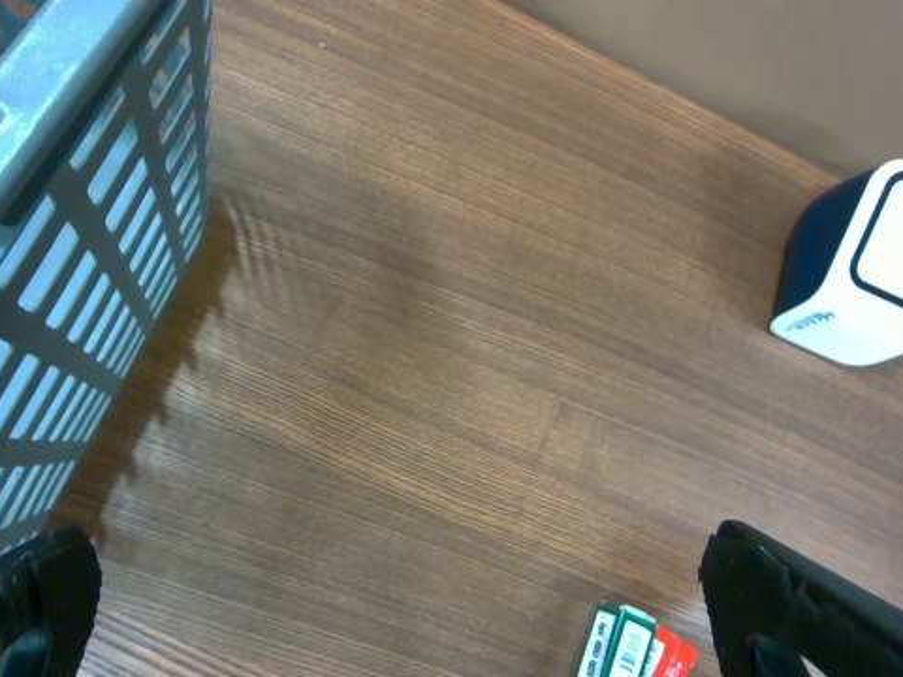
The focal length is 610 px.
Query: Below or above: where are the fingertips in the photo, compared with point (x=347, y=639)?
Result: In the photo, the fingertips are above point (x=347, y=639).
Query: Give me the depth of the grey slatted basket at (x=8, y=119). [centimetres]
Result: Its depth is about 10.8 centimeters.
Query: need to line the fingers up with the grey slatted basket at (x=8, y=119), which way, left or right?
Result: Hmm, left.
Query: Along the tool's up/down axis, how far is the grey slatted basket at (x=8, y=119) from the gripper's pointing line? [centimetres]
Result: 6.0 centimeters up relative to the gripper axis.
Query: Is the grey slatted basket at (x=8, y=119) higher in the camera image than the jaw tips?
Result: Yes.
